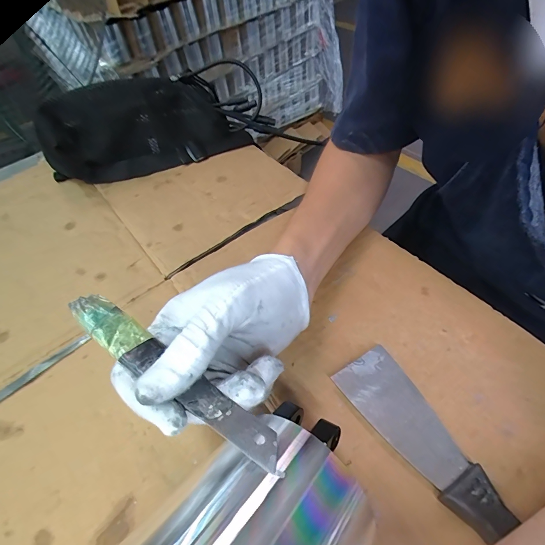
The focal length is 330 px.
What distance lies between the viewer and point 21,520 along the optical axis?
0.212 meters

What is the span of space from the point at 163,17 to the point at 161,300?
1.387m

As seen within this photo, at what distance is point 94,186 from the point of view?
1.393ft

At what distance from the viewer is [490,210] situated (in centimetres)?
26.4

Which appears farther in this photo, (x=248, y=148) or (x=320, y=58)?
(x=320, y=58)

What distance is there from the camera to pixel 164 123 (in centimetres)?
42.8

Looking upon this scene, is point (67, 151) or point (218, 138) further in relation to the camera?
point (218, 138)

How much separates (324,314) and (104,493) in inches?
7.99

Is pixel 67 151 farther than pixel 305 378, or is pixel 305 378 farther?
pixel 67 151

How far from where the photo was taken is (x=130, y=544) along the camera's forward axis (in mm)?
134

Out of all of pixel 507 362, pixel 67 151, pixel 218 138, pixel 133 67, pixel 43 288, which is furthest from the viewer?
pixel 133 67

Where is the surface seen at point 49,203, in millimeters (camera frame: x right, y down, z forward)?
(-282, -88, 414)

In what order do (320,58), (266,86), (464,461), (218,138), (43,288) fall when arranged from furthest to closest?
(320,58) → (266,86) → (218,138) → (43,288) → (464,461)

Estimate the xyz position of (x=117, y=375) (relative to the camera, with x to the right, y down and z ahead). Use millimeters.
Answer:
(-80, 54, 169)

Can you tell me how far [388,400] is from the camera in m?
0.230

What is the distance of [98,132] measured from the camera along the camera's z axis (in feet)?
1.299

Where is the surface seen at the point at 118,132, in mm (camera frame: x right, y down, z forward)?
(-191, -173, 404)

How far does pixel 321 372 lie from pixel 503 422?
127 mm

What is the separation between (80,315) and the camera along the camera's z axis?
18.2 centimetres

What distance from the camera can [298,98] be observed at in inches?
74.33

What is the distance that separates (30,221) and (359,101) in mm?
394

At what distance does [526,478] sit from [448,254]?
0.804 ft

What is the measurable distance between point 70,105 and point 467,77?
15.35 inches
